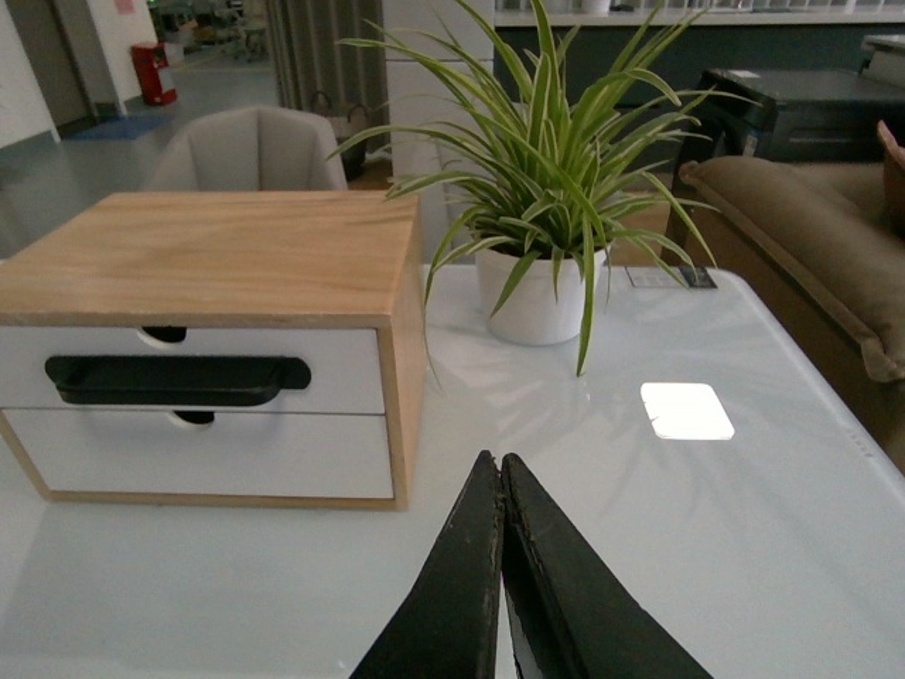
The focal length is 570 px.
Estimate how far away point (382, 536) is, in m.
0.495
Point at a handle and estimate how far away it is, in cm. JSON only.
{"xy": [89, 381], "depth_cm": 41.5}
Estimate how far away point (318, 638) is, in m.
0.424
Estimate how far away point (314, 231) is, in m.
0.528
